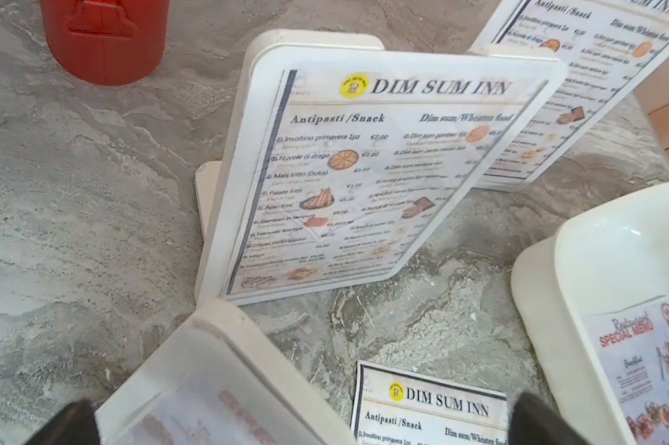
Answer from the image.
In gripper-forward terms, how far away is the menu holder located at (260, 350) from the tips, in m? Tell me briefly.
Approx. 0.027 m.
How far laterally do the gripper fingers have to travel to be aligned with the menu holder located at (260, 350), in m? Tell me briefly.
0.011 m left, approximately.
